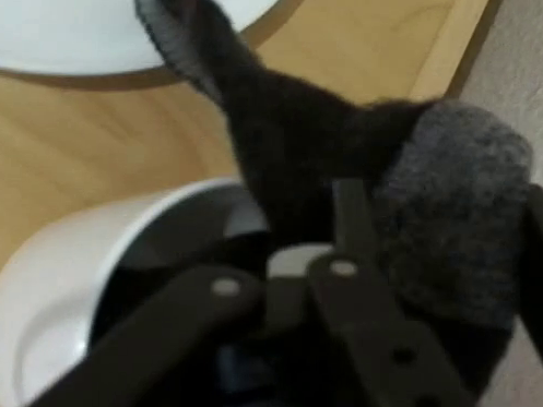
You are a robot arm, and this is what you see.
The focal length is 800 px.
Which is farther away in this picture, the spot at pixel (391, 30) or the spot at pixel (67, 84)?
the spot at pixel (391, 30)
Tell me the distance from the viewpoint to the spot at pixel (160, 299). Use meters.
about 0.119 metres
How far is the spot at pixel (32, 90) from me, looking through this camera (meters)?
about 0.257 metres
What's the distance from my viewpoint to the spot at pixel (119, 61) (meters)?
about 0.265 metres
